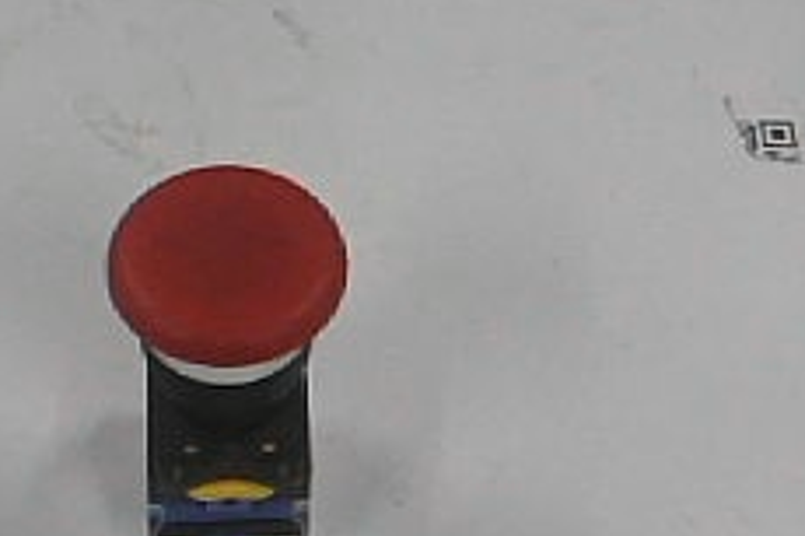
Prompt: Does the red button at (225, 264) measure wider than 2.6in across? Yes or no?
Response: no

